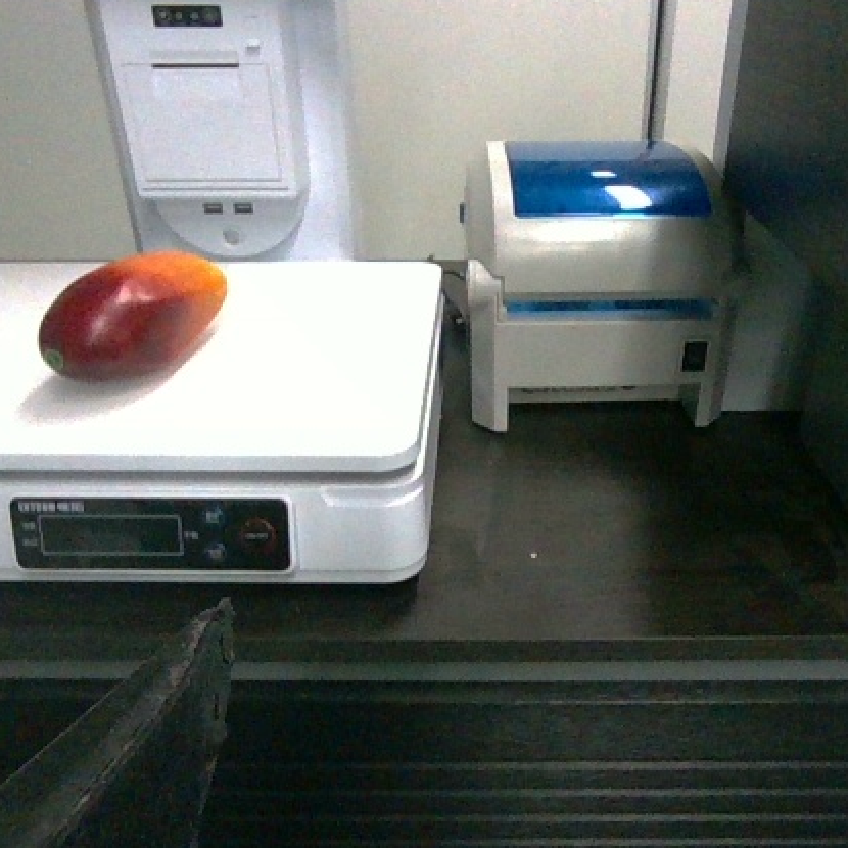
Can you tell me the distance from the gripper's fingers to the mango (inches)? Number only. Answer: 14.3
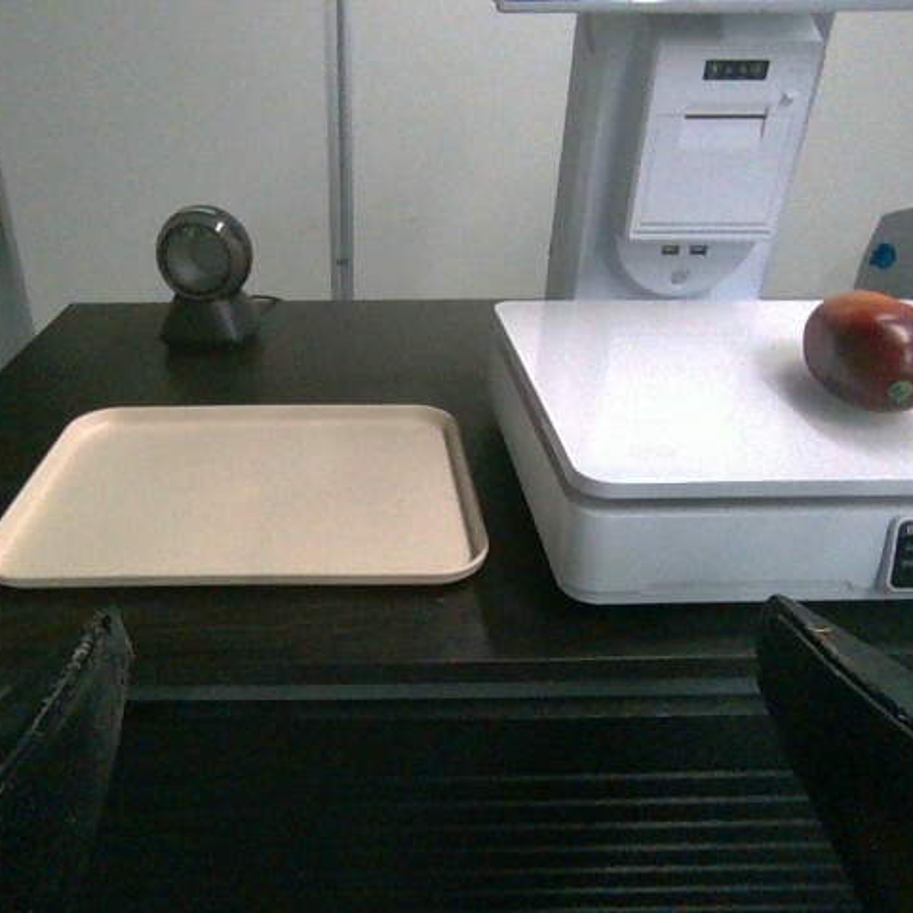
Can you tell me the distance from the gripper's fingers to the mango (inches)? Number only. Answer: 15.9
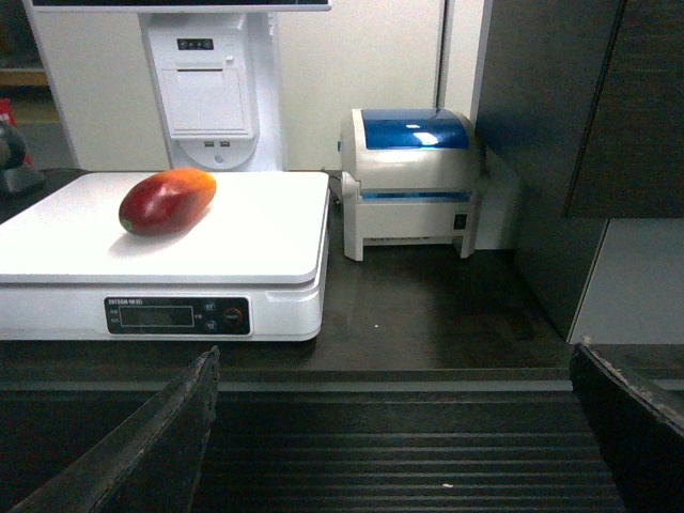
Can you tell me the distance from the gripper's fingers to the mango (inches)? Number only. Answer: 14.4
